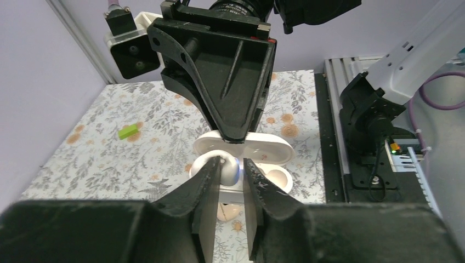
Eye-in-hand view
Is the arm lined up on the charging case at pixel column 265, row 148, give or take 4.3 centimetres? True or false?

true

